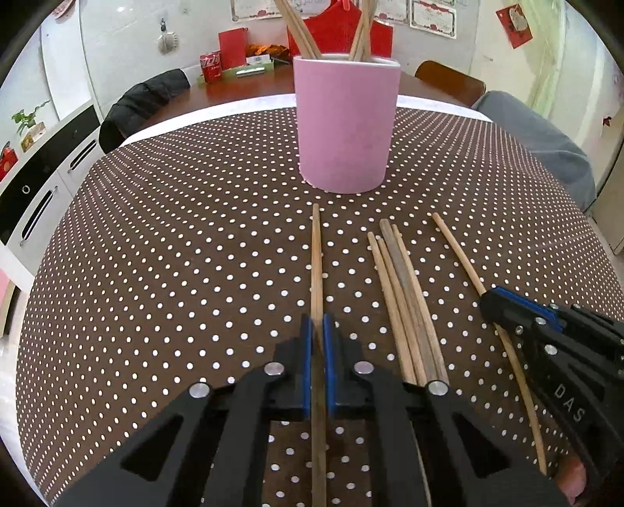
Q: Is it more than 50 inches from the camera to the cola can at (210, 67)?
A: nope
Q: Where along the depth axis is the single wooden chopstick at (316, 257), counting from the camera? Measure in inches. Roughly is fine.
A: about 6 inches
Q: Estimate the distance from the camera to the brown polka-dot tablecloth at (176, 254). Measure in inches. Roughly is fine.
A: about 6 inches
Q: What's the distance to the spot at pixel (137, 160) from the camera position? Measure in inches. Roughly is fine.
A: about 10 inches
Q: What's the distance from my viewpoint to the pink cup at (346, 124)? Measure in inches. Roughly is fine.
A: about 5 inches
Q: The spot at pixel (307, 164) — depth? Measure in inches. Roughly is fine.
A: about 7 inches
Q: In this picture, how far from the camera is the spot at pixel (184, 252)? Measure in inches. Roughly is fine.
A: about 6 inches
Q: How far back from the lens is the spot at pixel (517, 225)? Measure in inches. Roughly is fine.
A: about 7 inches
